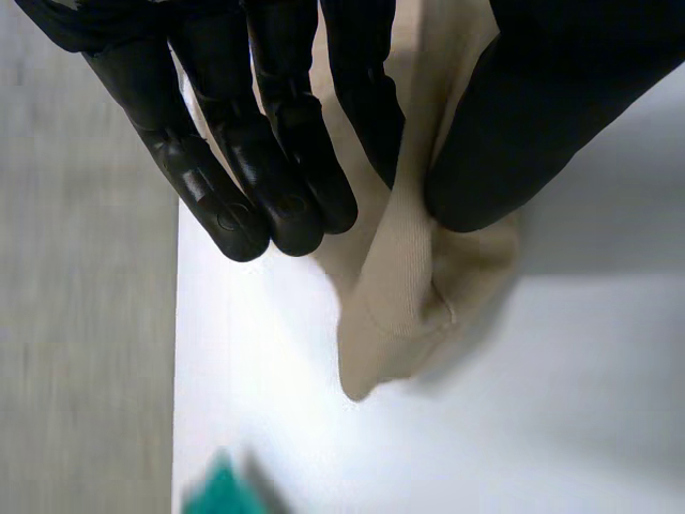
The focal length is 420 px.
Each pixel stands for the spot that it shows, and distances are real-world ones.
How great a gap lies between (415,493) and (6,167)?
1.604ft

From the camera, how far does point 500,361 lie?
0.162 m

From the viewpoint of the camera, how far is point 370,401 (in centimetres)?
21.6

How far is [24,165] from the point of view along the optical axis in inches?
17.14

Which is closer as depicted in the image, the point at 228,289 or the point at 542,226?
the point at 542,226

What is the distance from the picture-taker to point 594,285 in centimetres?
13.8

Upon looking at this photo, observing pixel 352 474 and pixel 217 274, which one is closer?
pixel 352 474

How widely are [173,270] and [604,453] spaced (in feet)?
1.585

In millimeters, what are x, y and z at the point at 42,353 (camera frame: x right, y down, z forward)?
(-307, 95, 424)

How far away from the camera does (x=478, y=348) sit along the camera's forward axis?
6.70 inches

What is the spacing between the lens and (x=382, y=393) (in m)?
0.210

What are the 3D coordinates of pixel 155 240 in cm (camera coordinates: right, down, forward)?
(-22.7, -2.4, 50.6)

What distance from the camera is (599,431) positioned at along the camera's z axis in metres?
0.134

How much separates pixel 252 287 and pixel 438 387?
0.630 feet

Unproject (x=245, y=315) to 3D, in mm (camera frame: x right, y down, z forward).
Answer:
(-80, 45, 342)

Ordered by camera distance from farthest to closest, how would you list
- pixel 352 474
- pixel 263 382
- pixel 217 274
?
pixel 217 274, pixel 263 382, pixel 352 474

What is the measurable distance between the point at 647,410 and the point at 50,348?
1.638 feet

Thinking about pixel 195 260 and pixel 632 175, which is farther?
pixel 195 260

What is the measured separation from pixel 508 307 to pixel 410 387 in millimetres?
63

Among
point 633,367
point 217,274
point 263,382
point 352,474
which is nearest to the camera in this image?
point 633,367

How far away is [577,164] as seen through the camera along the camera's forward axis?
5.72 inches

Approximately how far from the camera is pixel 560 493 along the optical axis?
0.462 feet

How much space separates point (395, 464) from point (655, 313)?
0.130 m
